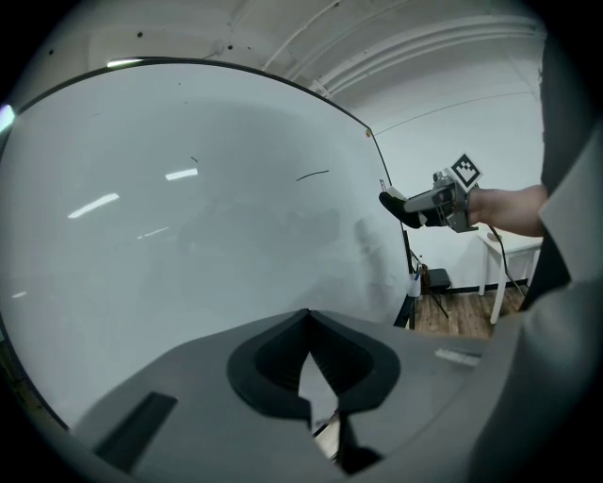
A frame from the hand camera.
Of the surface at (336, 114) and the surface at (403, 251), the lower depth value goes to the surface at (336, 114).
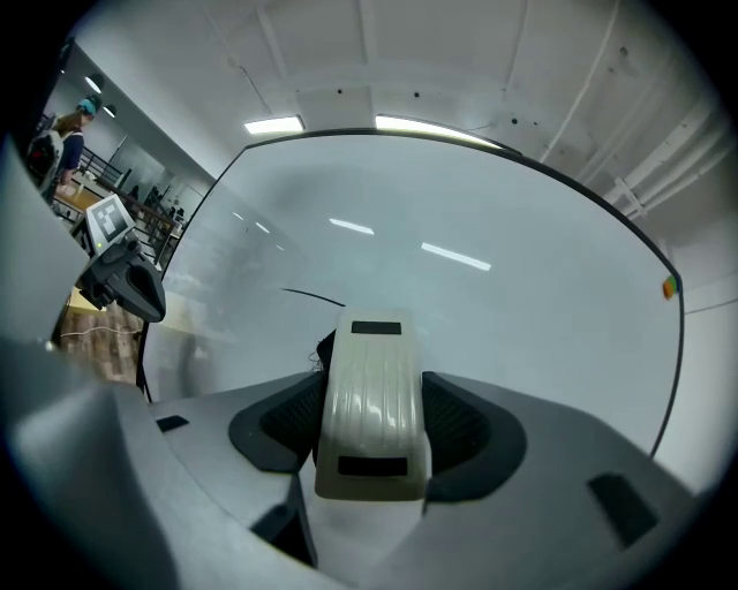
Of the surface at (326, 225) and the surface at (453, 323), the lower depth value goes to the surface at (453, 323).
